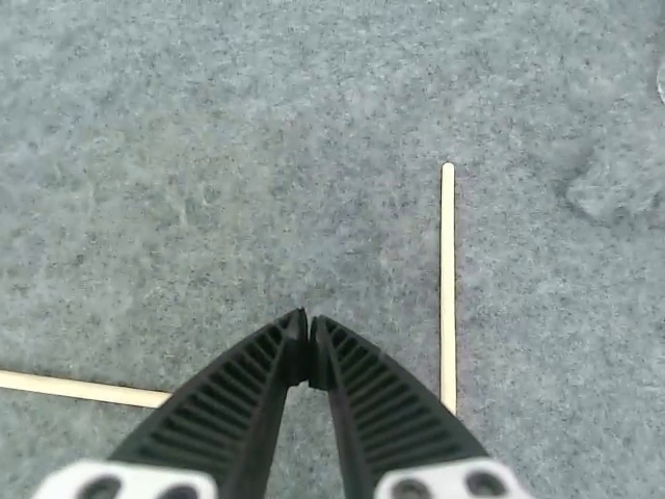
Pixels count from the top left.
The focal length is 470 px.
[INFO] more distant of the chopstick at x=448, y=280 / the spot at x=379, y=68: the spot at x=379, y=68
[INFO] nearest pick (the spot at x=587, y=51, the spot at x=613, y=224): the spot at x=613, y=224
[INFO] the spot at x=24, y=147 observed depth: 20.5 cm
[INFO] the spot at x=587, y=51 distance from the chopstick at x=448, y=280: 15.5 cm
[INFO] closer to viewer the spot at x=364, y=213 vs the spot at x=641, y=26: the spot at x=364, y=213
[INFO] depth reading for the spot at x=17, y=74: 21.9 cm
